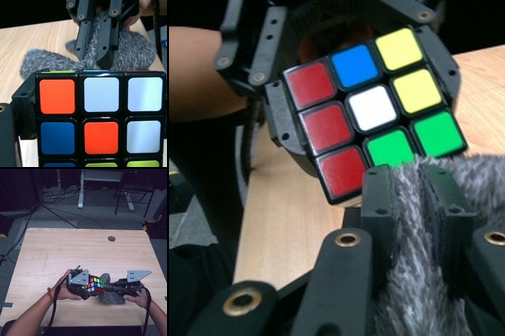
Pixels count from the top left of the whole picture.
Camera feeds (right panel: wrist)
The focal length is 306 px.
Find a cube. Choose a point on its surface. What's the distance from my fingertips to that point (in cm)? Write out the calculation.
Where the fingertips would meet: pixel (404, 185), depth ≈ 11.2 cm
Cube: pixel (371, 111), depth ≈ 12.4 cm
Ahead = object depth - fingertip depth = 12.4 - 11.2 = 1.2 cm
Right of the fingertips ≈ -1.2 cm
Down from the fingertips ≈ -2.9 cm
Straight-line distance = √(ahead² + right² + down²) = √(1.2² + (-1.2)² + (-2.9)²) = 3.4 cm
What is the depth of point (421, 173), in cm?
9.4
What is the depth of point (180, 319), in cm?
22.4
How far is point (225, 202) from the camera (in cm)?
45.6
